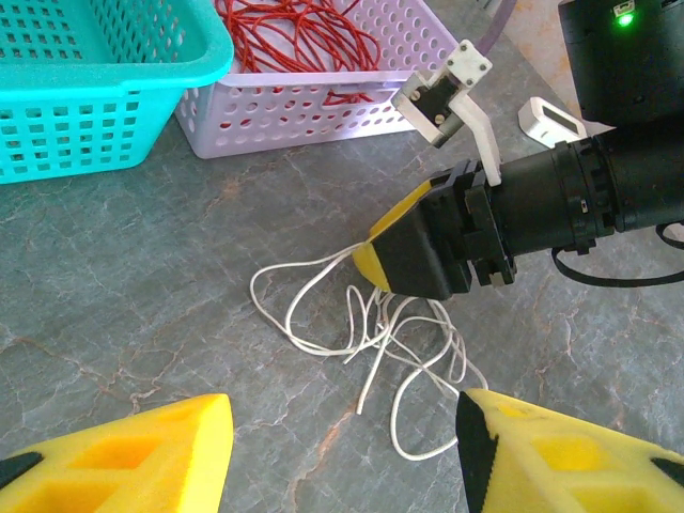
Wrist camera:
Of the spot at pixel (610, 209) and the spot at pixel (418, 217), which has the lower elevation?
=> the spot at pixel (418, 217)
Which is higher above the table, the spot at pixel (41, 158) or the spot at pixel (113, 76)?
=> the spot at pixel (113, 76)
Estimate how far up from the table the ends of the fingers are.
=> ~0.15 meters
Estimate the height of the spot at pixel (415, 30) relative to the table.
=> ~0.06 meters
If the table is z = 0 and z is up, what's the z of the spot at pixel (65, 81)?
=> ~0.10 meters
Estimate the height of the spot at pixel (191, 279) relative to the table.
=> ~0.00 meters
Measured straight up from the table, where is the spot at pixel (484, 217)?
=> ~0.11 meters
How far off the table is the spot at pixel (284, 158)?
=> ~0.00 meters
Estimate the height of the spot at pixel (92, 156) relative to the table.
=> ~0.03 meters
